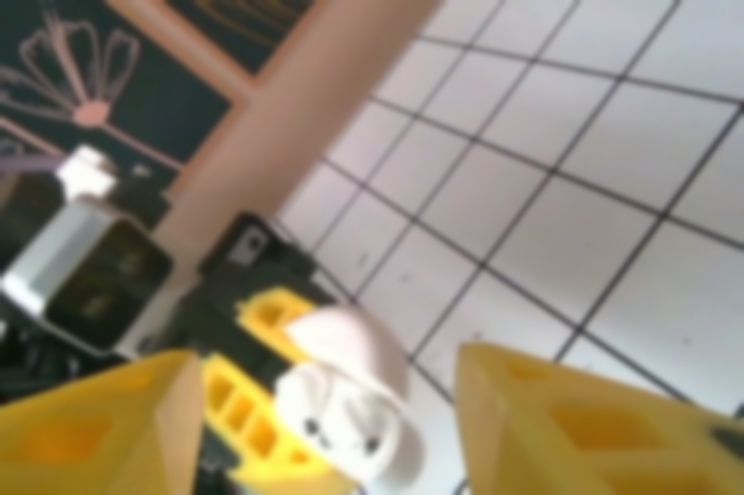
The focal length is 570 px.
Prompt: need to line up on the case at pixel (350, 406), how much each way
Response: 8 mm to the right and 55 mm down.

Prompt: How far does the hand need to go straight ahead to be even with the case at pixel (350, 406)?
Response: 41 mm in the pointing direction.

